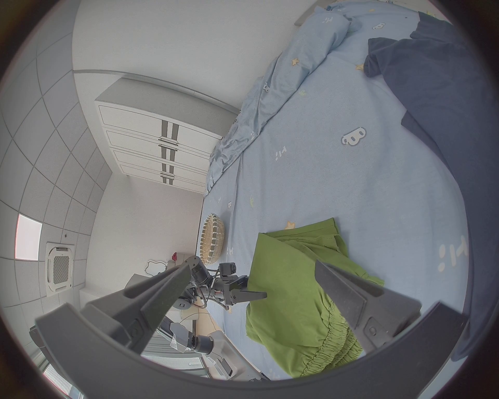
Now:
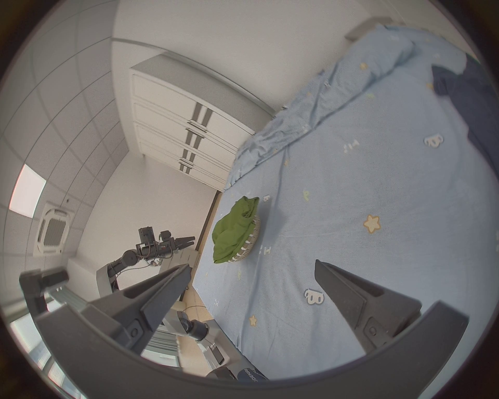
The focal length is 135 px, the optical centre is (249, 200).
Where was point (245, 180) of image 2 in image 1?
[217, 186]
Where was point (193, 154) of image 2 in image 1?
[172, 166]
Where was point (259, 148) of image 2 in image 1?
[223, 156]
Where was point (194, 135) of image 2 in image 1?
[168, 149]
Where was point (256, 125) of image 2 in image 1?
[223, 128]
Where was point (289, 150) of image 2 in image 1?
[243, 157]
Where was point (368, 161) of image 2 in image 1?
[291, 168]
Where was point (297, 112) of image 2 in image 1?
[245, 119]
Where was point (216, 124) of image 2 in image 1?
[185, 135]
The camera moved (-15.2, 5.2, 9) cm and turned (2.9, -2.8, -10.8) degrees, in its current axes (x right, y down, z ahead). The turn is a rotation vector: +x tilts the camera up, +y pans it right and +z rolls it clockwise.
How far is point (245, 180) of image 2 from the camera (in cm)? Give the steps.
Match in image 1: (217, 186)
Lens distortion: small
Corrected for the turn = (217, 186) rotated by (-2.9, 2.8, 10.8) degrees = (226, 188)
Disparity in x = 226 - 245 = -19 px
Pixels from centre = 226 - 249 = -23 px
Depth = (focal length * move right - pixels from centre * move ahead) / disparity = (135 * (-15.2) - (-23) * 9) / (-19) = (-2052 - (-207)) / (-19) = -1845 / (-19) = 97.1 cm
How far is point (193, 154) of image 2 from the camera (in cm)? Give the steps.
Match in image 1: (172, 166)
Lens distortion: too large to triangulate
Depth: about 179.8 cm
